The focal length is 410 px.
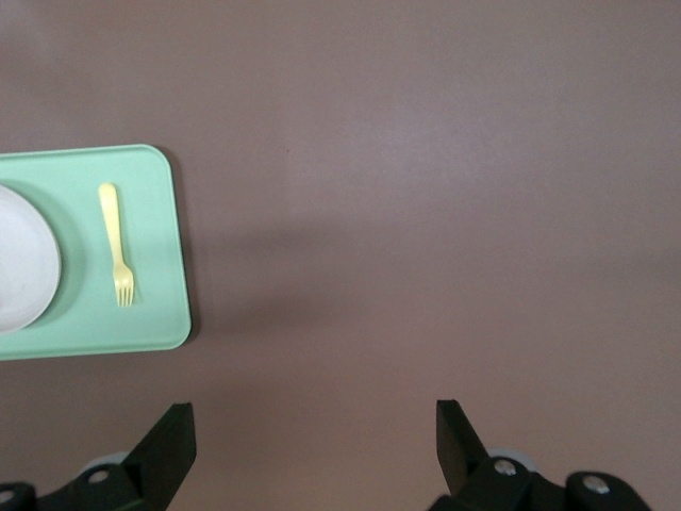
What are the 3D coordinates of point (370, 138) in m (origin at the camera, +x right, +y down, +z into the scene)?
(0.034, -0.146, 0.508)

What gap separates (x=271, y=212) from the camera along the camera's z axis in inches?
20.65

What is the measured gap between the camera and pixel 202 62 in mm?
493

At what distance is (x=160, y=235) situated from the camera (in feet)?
1.731

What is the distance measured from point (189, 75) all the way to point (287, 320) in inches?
12.99

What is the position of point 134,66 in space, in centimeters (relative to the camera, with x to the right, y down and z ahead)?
(-25.2, -23.1, 49.4)

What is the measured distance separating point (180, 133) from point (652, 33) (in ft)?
1.898

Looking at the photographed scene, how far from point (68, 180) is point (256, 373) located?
1.138ft

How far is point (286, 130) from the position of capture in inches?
19.94

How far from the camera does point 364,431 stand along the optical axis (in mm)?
578

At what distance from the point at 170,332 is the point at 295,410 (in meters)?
0.201

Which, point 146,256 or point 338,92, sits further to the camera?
point 146,256

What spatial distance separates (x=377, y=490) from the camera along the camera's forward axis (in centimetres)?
59.4

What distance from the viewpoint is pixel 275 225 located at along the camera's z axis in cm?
52.8

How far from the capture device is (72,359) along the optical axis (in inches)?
22.13

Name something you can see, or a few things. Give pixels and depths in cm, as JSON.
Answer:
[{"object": "plate", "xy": [21, 257], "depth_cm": 53.2}, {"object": "tray", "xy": [161, 331], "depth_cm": 55.1}, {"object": "fork", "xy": [115, 245], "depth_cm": 52.7}]
